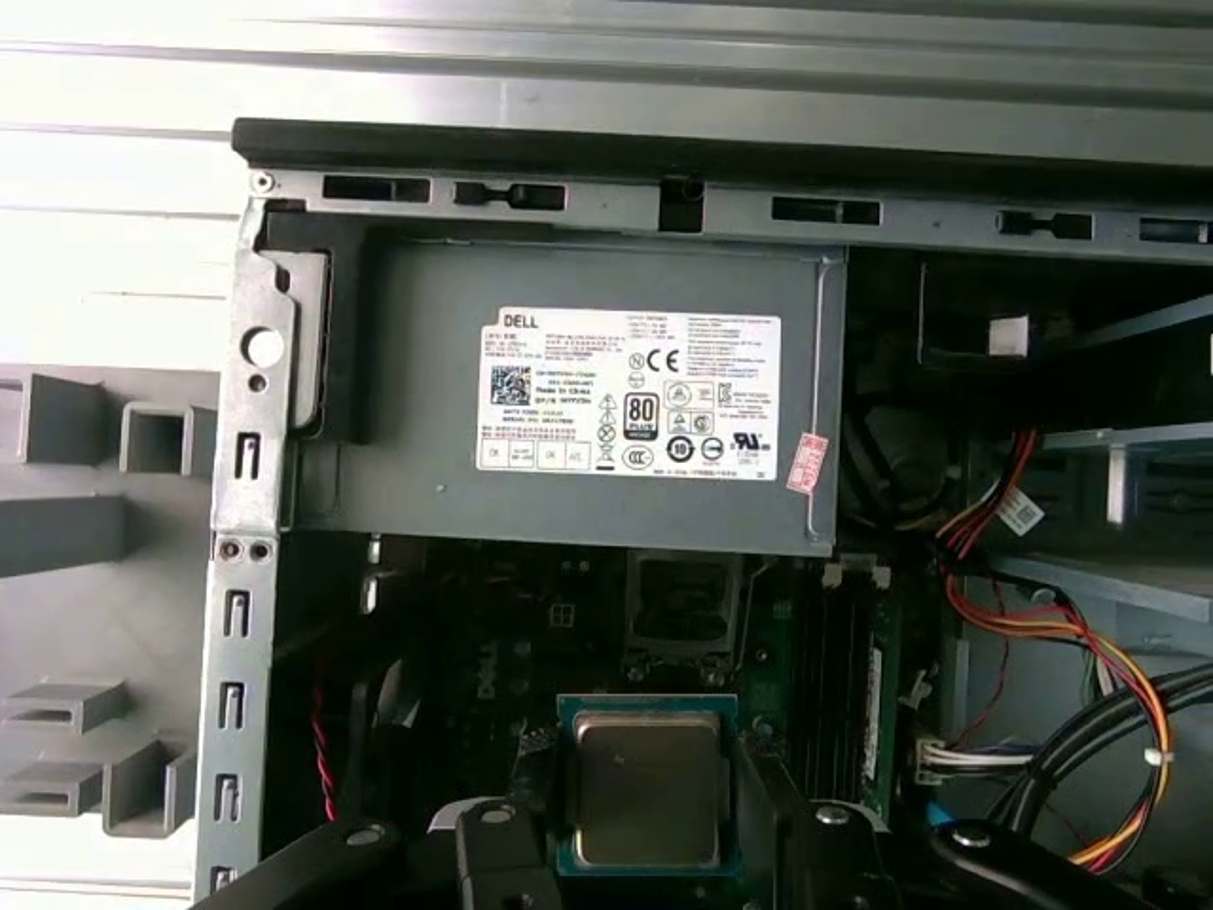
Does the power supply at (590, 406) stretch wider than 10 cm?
no
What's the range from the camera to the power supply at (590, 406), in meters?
0.195
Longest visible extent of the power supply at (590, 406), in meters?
0.123
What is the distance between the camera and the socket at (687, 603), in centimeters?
32.2
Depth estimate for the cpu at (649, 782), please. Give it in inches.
6.0
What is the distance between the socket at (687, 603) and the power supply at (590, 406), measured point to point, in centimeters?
15.3
